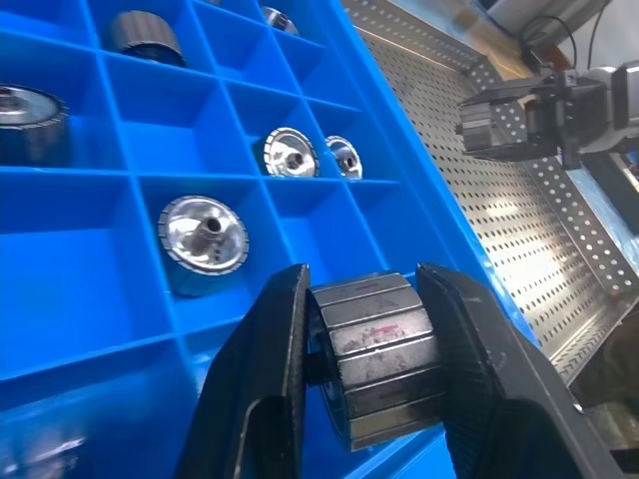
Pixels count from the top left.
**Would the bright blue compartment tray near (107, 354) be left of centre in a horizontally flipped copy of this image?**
no

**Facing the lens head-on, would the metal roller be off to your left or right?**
right

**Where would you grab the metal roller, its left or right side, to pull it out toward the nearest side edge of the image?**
left

